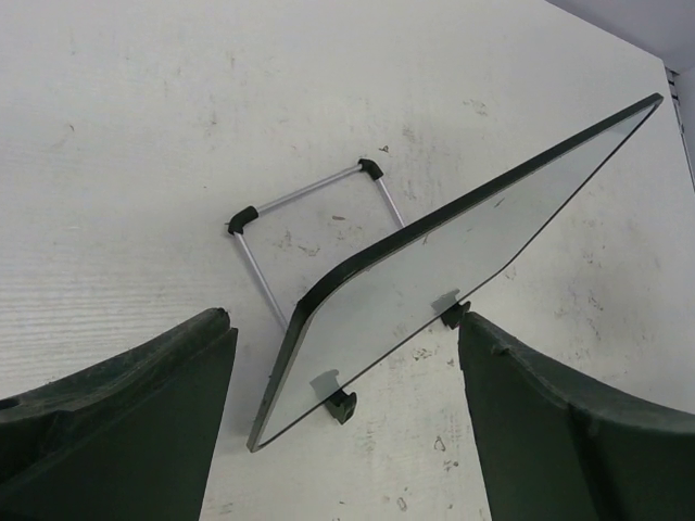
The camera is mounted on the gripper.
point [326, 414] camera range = 357 mm
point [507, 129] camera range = 553 mm
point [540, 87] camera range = 609 mm
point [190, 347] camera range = 115 mm
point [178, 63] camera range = 360 mm
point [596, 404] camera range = 74 mm
